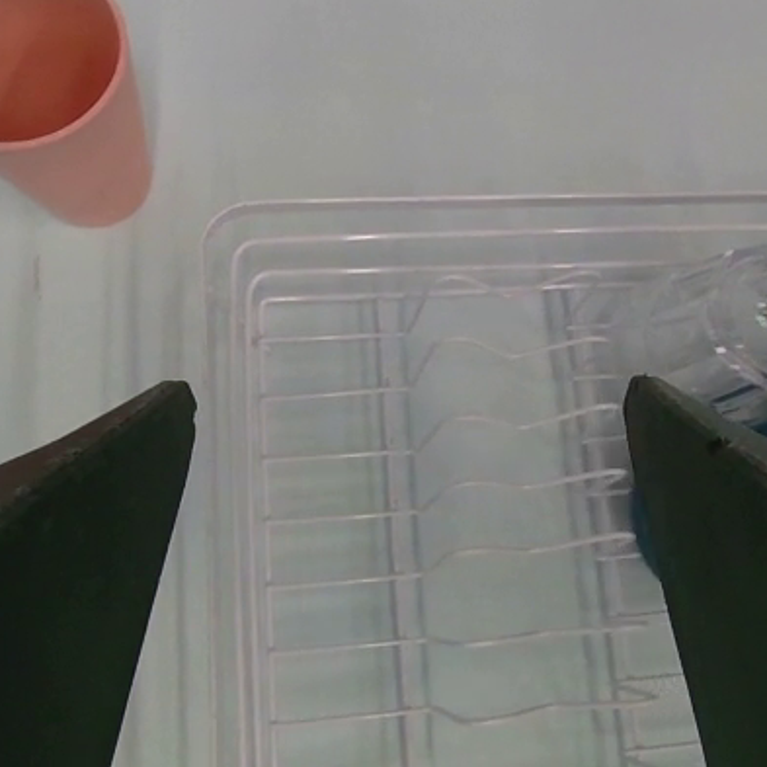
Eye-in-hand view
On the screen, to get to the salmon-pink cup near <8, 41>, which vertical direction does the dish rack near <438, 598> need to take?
Up.

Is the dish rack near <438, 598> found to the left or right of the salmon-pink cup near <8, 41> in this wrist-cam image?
Right.

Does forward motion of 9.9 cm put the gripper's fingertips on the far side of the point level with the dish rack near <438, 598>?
Yes.

